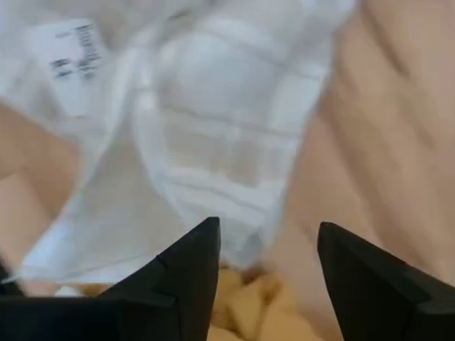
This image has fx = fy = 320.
If I'm the end effector, what's the offset to the small white paper tag @ 76,56 from my fingertips?
About 113 mm left, 58 mm up and 114 mm forward.
